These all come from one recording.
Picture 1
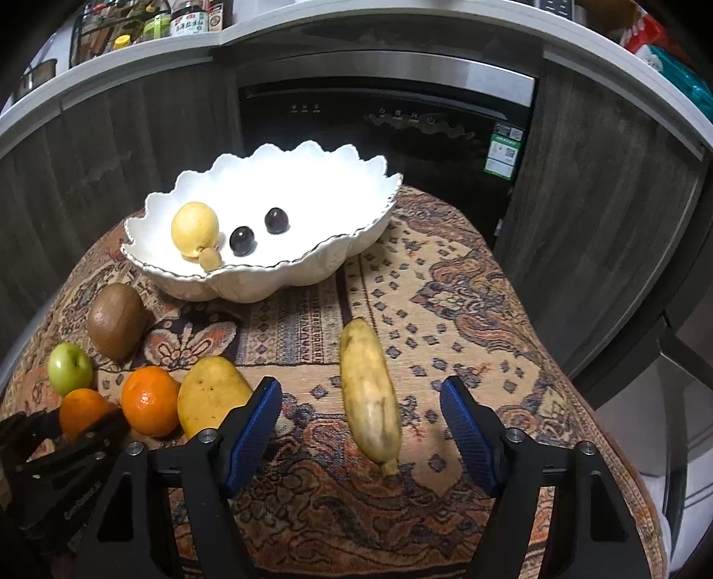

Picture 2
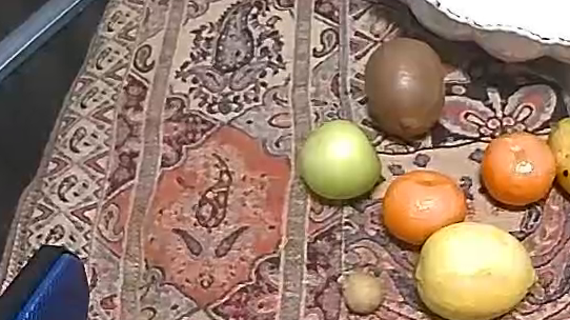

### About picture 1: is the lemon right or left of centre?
left

